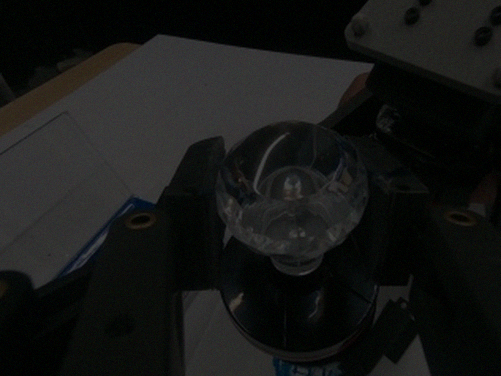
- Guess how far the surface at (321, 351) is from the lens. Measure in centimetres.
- 9.4 cm
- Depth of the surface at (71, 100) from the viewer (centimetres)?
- 45.2 cm
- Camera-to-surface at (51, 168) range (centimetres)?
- 25.2 cm
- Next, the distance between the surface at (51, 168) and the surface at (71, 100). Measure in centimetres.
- 24.0 cm
